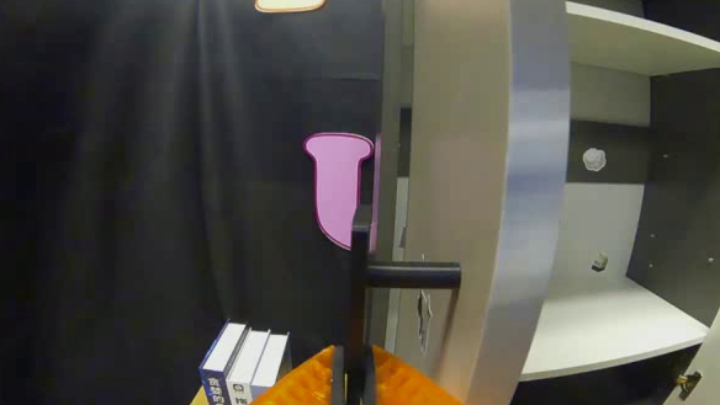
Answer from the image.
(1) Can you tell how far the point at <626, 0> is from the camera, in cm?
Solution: 49.7 centimetres
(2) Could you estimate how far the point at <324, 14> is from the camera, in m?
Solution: 0.788 metres
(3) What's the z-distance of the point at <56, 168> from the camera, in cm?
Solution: 46.3 centimetres
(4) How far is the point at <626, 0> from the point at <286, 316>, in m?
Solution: 1.065 metres
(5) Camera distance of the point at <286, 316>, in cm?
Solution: 91.6 centimetres
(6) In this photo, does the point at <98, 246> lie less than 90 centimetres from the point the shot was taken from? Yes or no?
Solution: Yes
